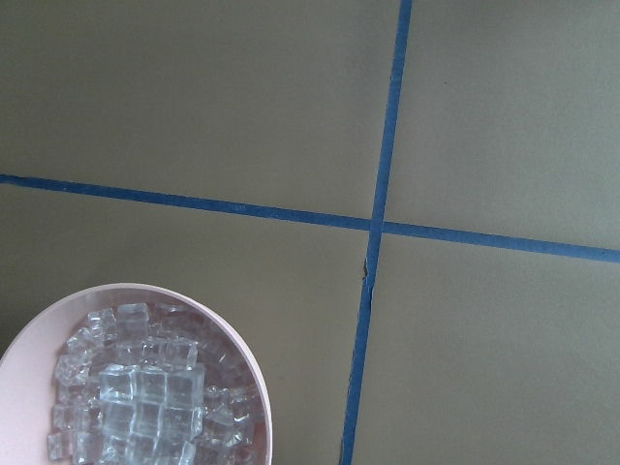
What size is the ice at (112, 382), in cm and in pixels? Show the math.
Real size ≈ 2.7 cm
Edges: (100, 382), (135, 382)
Size in the image = 135 - 100 = 35 px
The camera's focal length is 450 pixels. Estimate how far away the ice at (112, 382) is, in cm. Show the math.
Depth = focal length · real size / size in the image = 450 · 2.7 / 35 = 34.7 cm
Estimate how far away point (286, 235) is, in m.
0.394
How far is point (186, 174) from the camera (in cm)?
40.8
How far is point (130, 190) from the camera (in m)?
0.412
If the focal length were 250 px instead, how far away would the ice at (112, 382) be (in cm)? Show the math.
Depth = focal length · real size / size in the image = 250 · 2.7 / 35 = 19.3 cm
